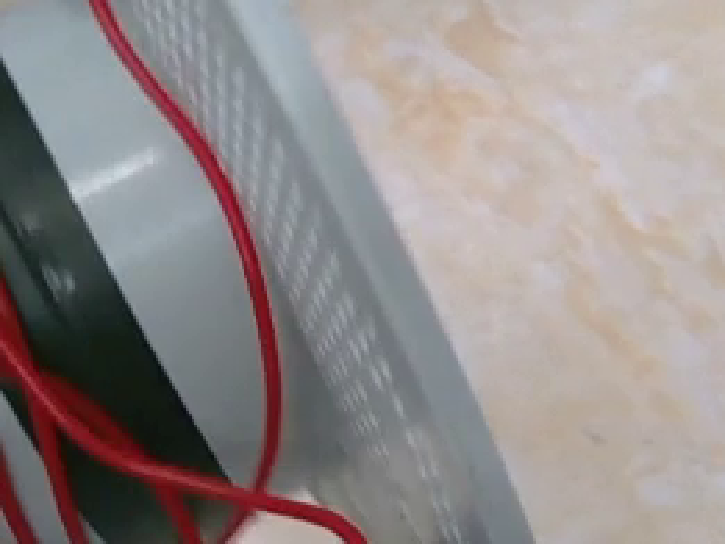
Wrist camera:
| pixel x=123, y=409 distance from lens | 5.6 inches. |
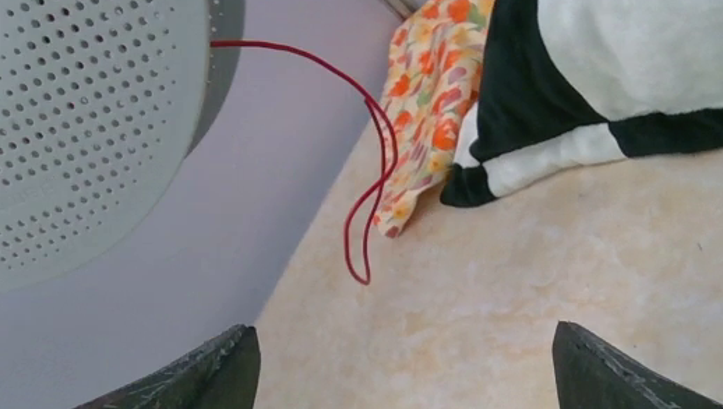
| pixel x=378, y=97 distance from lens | 39.8 inches. |
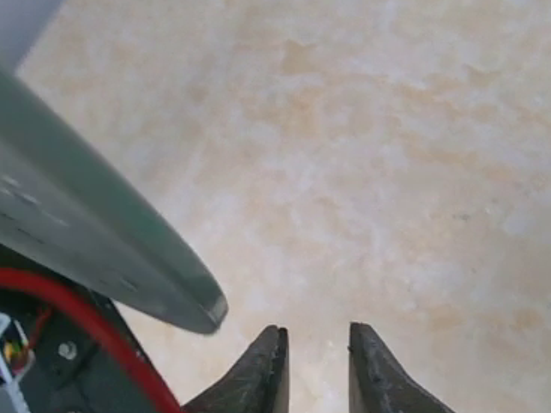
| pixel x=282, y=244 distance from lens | 17.8 inches. |
